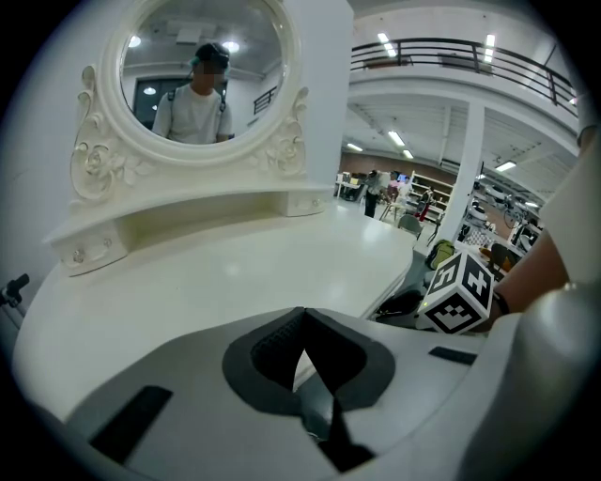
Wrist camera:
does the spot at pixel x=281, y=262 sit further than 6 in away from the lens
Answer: Yes
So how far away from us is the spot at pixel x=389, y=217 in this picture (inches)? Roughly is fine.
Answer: Approx. 127 in
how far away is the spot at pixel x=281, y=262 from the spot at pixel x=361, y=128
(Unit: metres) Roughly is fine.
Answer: Approx. 4.93 m
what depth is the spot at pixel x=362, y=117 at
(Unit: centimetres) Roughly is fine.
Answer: Approx. 267 cm
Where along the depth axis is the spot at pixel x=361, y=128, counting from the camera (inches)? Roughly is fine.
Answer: Approx. 134 in
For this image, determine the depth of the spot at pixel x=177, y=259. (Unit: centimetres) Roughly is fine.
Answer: Approx. 19 cm
